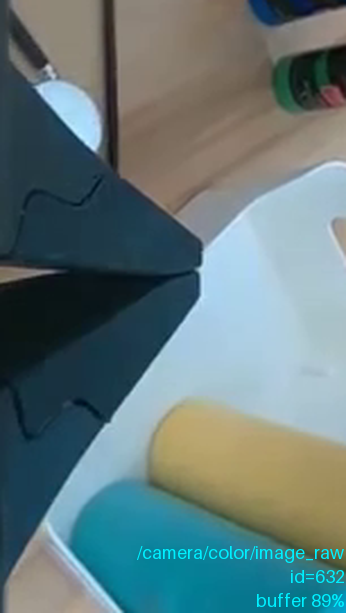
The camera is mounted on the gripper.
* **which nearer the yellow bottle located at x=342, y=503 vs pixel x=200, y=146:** yellow bottle located at x=342, y=503
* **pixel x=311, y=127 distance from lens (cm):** 41.6
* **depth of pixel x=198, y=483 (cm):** 33.1
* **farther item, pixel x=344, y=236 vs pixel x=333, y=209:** pixel x=344, y=236
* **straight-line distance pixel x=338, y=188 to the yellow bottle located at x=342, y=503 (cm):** 13.9
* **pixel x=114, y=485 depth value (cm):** 34.7
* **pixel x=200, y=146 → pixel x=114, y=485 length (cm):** 16.7
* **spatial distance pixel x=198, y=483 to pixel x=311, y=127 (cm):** 21.1
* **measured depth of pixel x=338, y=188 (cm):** 33.1
